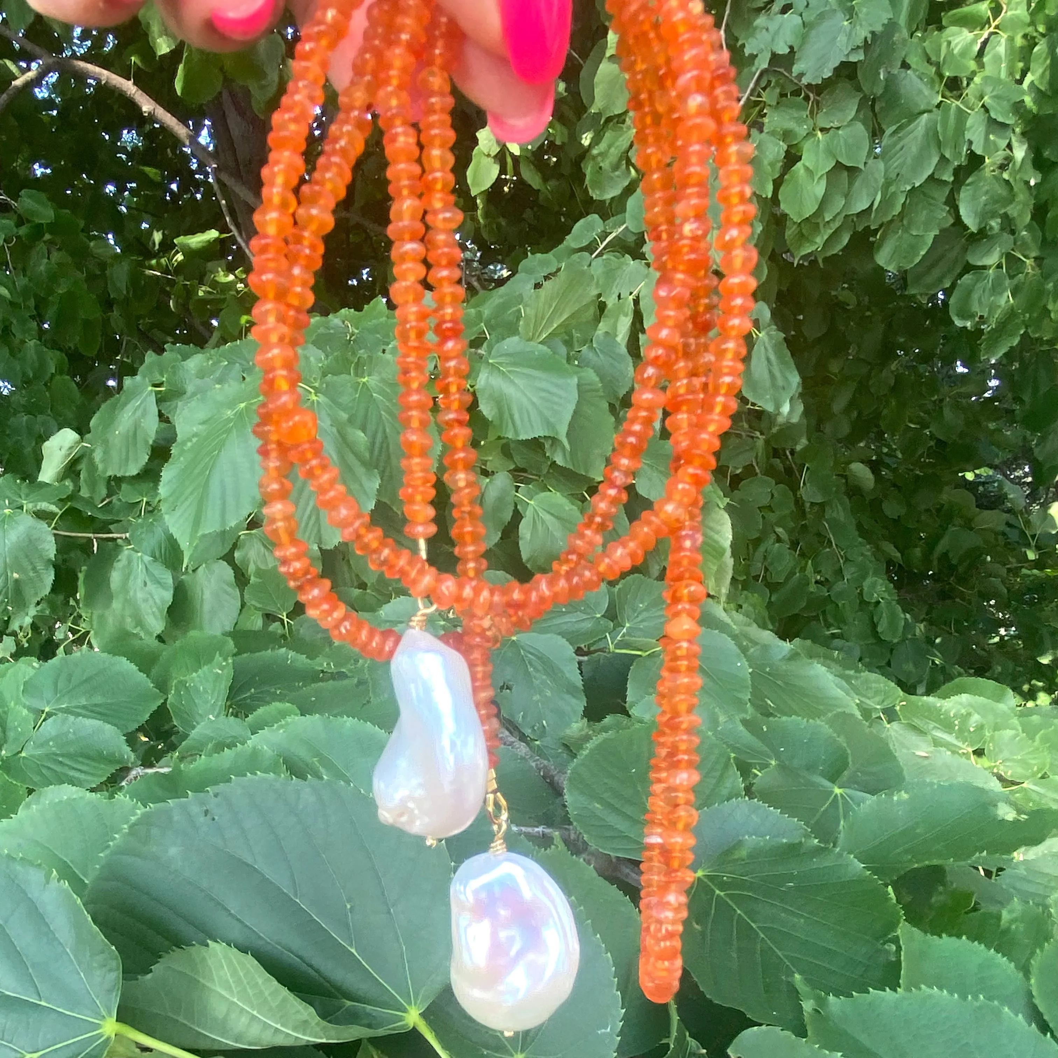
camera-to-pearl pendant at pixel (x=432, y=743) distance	15.2 cm
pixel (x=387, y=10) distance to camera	15.9 cm
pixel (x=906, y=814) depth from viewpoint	18.7 cm
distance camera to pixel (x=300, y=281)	15.9 cm
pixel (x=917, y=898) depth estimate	19.0 cm
